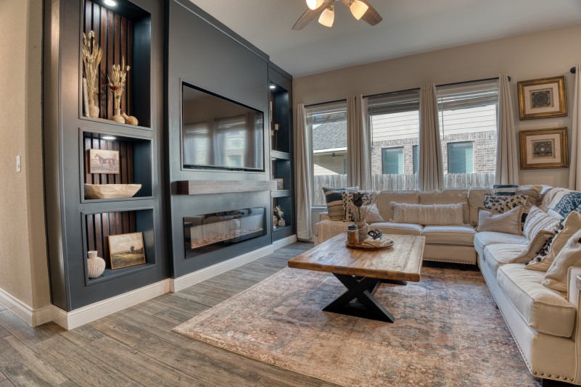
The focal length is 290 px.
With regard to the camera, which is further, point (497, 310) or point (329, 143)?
point (329, 143)

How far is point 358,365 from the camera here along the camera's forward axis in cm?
162

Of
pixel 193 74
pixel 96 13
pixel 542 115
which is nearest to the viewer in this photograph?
pixel 96 13

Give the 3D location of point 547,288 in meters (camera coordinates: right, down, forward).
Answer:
(1.35, 0.50, 1.54)

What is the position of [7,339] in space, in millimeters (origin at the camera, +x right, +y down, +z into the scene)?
(-1916, 990, 1991)

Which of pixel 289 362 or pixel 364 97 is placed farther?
pixel 364 97

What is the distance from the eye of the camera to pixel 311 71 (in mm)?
5000

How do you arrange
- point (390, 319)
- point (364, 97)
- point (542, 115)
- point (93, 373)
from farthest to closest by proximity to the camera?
point (364, 97) > point (542, 115) > point (390, 319) > point (93, 373)

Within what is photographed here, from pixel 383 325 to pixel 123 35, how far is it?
11.0 feet

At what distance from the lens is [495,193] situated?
11.6 feet

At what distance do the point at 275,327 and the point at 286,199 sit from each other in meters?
3.19

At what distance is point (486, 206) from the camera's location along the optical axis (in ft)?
11.4

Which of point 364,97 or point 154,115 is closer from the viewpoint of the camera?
point 154,115

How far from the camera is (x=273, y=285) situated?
2918mm

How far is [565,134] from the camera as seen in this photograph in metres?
3.65

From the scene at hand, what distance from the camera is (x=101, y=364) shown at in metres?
1.70

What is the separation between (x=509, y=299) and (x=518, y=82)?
336 cm

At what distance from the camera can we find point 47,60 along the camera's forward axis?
220 centimetres

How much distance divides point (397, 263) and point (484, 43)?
3.76m

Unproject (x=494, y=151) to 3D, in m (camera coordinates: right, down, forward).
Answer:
(2.76, -0.56, 3.98)

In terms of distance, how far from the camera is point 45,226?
2.26m

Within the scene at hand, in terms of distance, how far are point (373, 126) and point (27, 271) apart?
4.43 metres

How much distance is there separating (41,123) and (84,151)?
12.8 inches
